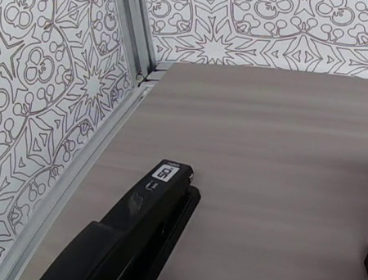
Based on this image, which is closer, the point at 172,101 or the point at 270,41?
the point at 172,101

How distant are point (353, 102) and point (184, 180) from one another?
225 mm

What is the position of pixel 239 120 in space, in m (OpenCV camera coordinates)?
(0.054, -0.019, 0.339)

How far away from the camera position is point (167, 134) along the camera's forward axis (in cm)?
33.5

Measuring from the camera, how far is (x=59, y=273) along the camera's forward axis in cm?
15.1

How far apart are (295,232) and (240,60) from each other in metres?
0.294

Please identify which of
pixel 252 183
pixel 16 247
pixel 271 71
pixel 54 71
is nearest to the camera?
pixel 252 183

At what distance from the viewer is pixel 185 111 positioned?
1.189ft

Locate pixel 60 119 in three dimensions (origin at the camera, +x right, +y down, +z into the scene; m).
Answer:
(-0.142, -0.026, 0.379)

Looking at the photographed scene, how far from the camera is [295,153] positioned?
290 millimetres

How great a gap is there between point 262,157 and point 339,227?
0.094 meters

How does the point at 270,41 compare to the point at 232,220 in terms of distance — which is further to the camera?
the point at 270,41

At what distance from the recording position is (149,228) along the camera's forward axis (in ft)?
0.652

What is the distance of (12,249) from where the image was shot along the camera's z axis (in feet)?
0.980

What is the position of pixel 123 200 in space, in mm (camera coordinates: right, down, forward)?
(-37, 36, 208)

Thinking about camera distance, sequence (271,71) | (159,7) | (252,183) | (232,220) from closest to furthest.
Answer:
(232,220), (252,183), (271,71), (159,7)

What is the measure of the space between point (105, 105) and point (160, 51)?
0.117m

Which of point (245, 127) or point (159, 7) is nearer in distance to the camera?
point (245, 127)

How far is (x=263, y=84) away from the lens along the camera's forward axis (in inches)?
15.47

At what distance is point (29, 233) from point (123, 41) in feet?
0.960

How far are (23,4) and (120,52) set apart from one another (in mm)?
196

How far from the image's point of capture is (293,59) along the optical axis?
1.421 feet

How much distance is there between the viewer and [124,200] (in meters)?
0.208
